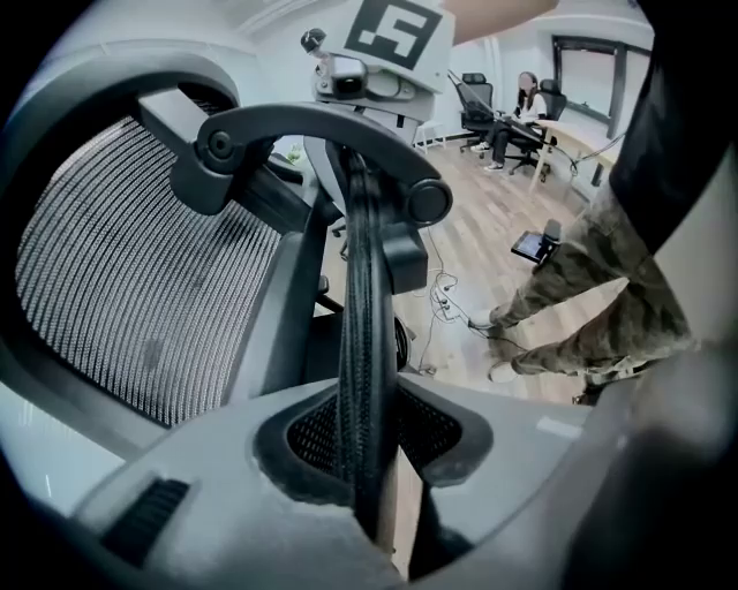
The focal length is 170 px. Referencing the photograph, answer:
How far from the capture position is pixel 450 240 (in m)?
1.251

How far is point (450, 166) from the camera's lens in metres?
1.810

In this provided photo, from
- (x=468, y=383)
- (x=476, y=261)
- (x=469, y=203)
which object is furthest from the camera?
(x=469, y=203)

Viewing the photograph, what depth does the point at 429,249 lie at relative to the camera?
4.155 feet

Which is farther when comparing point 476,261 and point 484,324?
point 476,261

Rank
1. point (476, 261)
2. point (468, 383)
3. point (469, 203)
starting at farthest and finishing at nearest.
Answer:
1. point (469, 203)
2. point (476, 261)
3. point (468, 383)

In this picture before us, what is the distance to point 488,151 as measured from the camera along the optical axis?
1782 millimetres

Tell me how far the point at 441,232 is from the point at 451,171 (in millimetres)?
1139

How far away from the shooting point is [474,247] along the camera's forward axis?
1.155 metres

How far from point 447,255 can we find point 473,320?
0.516m

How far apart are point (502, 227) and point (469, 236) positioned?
0.307 m

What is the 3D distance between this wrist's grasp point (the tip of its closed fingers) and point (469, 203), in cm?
180.8

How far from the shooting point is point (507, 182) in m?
1.394

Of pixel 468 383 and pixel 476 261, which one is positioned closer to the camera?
pixel 468 383

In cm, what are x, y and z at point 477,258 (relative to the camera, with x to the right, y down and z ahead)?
(76.2, -23.4, 110.1)

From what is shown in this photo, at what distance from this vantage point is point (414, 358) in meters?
0.933

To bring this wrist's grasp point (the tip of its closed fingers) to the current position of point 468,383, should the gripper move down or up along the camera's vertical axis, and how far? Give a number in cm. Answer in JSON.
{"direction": "down", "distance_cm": 42.8}

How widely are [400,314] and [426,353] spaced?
288 millimetres

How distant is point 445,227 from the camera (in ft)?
4.357

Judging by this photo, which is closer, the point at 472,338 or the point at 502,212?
the point at 472,338

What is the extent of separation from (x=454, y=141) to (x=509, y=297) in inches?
116.16

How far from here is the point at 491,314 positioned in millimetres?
846

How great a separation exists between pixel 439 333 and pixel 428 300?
227 millimetres

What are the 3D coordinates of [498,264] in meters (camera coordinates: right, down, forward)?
(0.884, -0.188, 1.029)

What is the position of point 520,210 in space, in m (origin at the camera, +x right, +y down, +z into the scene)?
(1.347, -0.730, 1.182)

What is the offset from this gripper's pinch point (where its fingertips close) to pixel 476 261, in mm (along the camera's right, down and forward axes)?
(740, -269, 986)
